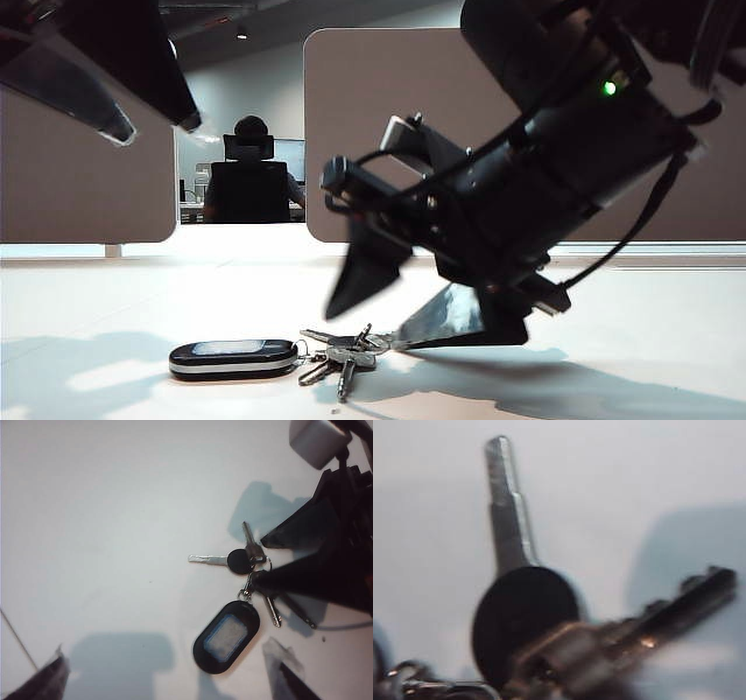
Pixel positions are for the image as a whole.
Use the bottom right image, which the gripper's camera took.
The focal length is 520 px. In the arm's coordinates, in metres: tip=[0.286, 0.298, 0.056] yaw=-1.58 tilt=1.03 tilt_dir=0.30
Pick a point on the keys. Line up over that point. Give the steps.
Keys: pixel (559, 659)
Where the gripper would land: (544, 698)
Offset right in the image ≈ 0.004 m
Offset up in the image ≈ 0.007 m
Image right, in the arm's axes = (cos(yaw), sin(yaw)) = (cos(-1.58), sin(-1.58)) = (-0.009, -1.000)
Image up, in the arm's axes = (-sin(yaw), cos(yaw)) = (1.000, -0.009)
Move = offset right × image right + offset up × image up = 0.004 × (-0.009, -1.000) + 0.007 × (1.000, -0.009) = (0.007, -0.004) m
Goal = tip + move = (0.286, 0.298) + (0.007, -0.004) = (0.293, 0.294) m
Distance to move = √(0.007² + (-0.004)²) = 0.008 m
Already lined up (within 0.02 m)? 0.008 < 0.02, so yes
